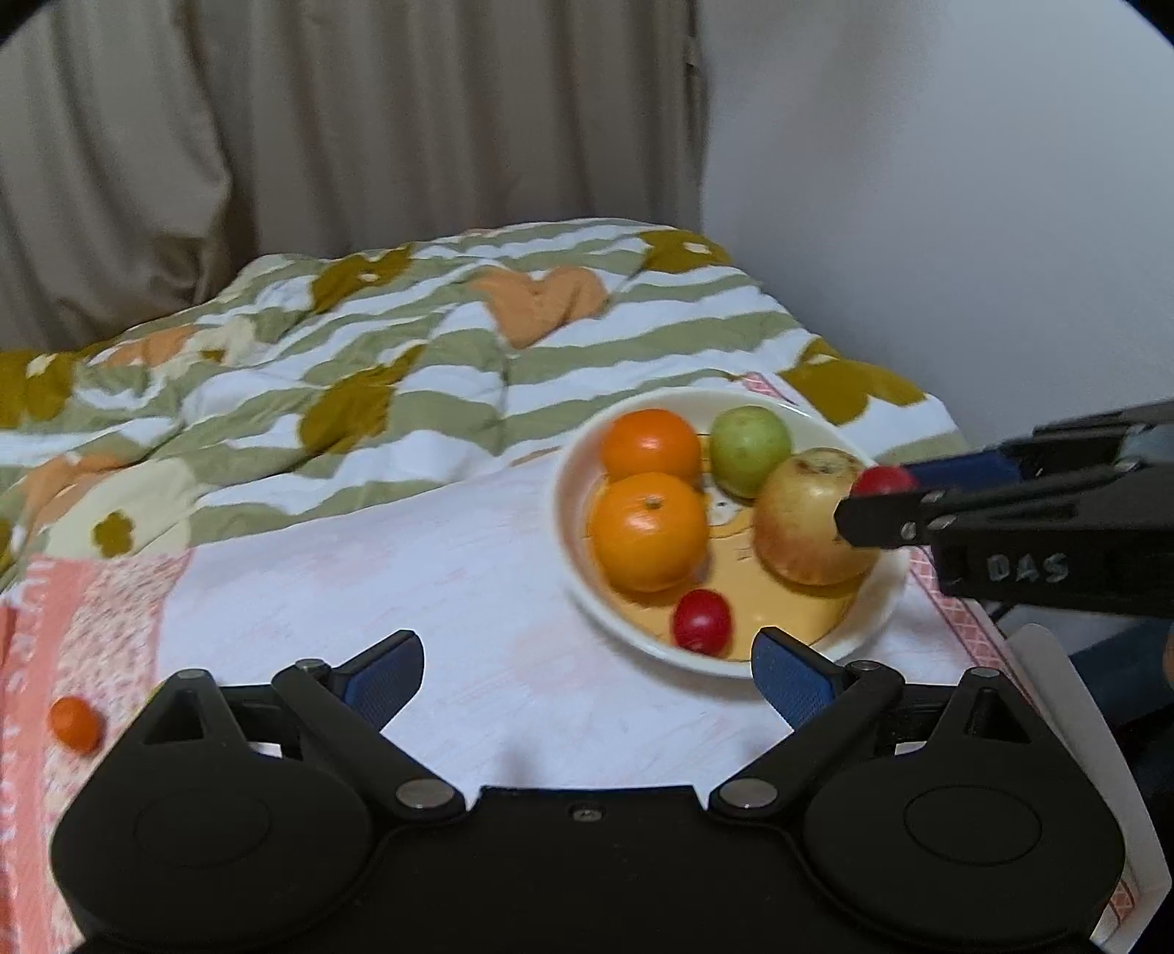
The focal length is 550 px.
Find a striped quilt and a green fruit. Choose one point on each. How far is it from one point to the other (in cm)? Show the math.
Striped quilt: pixel (323, 389), depth ≈ 71.2 cm
Green fruit: pixel (748, 439), depth ≈ 29.5 cm
Offset in the image plane ≈ 48.8 cm
Depth offset = 71.2 − 29.5 = 41.7 cm
Total distance = √(offset in the image plane² + depth offset²) = √(48.8² + 41.7²) = 64.2 cm
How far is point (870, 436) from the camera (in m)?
0.510
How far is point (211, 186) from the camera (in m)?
0.784
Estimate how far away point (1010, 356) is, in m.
0.574
